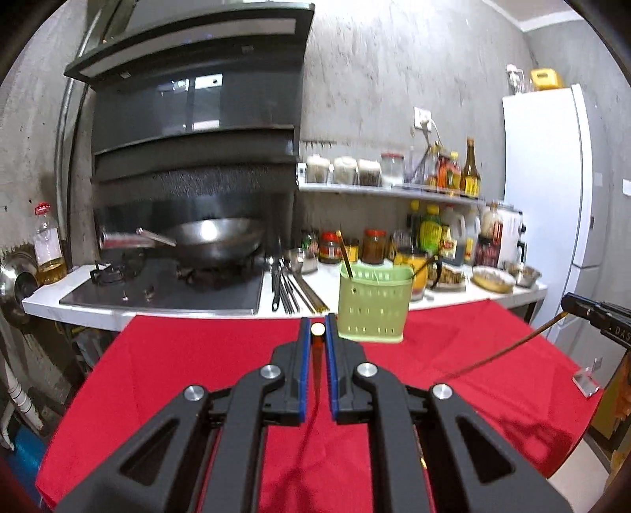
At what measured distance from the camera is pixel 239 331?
465mm

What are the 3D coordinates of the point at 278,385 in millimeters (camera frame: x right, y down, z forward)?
(-12, 39, 72)

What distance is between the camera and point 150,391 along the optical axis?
0.277m

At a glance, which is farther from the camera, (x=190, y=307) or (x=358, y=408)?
(x=190, y=307)

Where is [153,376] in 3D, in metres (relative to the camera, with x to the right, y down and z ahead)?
(-0.269, 0.184, 0.308)

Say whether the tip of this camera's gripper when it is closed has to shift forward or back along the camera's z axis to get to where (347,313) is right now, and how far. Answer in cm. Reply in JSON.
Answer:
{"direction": "forward", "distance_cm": 31.5}

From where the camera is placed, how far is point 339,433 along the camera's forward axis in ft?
0.847

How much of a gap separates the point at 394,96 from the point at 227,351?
1044mm

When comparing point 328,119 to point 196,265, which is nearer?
point 196,265

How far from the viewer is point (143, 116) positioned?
0.615 meters

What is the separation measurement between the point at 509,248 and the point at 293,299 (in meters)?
0.950

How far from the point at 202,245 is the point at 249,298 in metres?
0.178

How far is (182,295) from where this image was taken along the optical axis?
580 mm

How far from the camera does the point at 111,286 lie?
58.6 centimetres

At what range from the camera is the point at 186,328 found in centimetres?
45.4

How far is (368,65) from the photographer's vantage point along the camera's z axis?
722 millimetres

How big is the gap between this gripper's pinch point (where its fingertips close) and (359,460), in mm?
220

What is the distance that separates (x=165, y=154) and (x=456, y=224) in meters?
1.205

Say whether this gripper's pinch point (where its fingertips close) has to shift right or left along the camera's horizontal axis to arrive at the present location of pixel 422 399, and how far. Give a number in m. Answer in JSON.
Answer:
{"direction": "right", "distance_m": 0.036}

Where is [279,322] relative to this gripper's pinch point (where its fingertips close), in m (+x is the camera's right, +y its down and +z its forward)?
(-0.077, 0.086, 0.380)

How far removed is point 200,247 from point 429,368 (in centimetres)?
55.5

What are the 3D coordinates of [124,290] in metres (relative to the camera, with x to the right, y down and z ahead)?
(-0.584, 0.075, 0.573)

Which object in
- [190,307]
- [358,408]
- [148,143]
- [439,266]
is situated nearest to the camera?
[358,408]

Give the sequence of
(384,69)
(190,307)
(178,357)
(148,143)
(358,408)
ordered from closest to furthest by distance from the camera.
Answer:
1. (358,408)
2. (178,357)
3. (190,307)
4. (148,143)
5. (384,69)

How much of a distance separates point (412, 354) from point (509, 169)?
117.9 cm

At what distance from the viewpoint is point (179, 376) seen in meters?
0.324

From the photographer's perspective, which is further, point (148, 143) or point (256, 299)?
point (148, 143)
